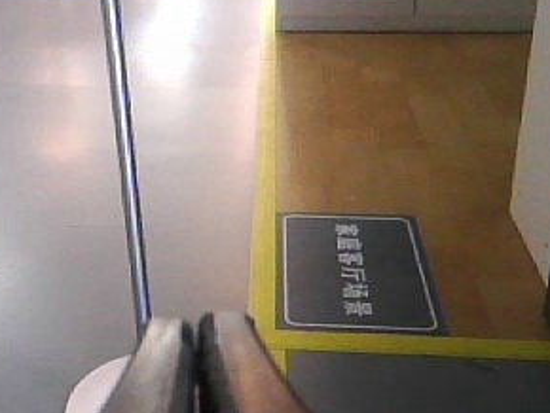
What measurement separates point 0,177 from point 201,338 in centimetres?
225.2

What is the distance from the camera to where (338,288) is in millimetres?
1838

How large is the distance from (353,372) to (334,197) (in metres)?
0.64

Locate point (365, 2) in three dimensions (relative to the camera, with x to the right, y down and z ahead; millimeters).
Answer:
(315, -717, 3302)

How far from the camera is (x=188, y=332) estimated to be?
0.12 m

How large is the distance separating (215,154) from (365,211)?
0.47m

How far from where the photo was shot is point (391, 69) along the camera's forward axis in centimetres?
296.8

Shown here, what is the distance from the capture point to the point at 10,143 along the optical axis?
96.03 inches

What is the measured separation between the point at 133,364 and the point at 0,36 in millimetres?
3362

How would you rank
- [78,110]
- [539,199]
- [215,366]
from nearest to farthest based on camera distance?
[215,366], [539,199], [78,110]

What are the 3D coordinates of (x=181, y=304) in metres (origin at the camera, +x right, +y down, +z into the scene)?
(-0.179, 0.185, 1.783)

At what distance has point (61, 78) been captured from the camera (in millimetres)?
2879

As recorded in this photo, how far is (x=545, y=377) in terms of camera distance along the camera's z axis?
1.60 m

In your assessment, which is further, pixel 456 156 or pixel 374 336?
pixel 456 156

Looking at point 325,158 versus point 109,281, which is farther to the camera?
point 325,158

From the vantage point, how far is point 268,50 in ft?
10.30

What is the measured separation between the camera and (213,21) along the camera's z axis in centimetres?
343.8

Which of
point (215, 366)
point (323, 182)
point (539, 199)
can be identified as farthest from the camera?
point (323, 182)

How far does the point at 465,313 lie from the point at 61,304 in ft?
2.46

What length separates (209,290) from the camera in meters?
1.82

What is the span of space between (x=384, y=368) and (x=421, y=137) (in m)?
1.01

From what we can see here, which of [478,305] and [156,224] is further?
[156,224]

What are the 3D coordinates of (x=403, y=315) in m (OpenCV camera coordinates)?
(0.231, 0.198, 1.760)
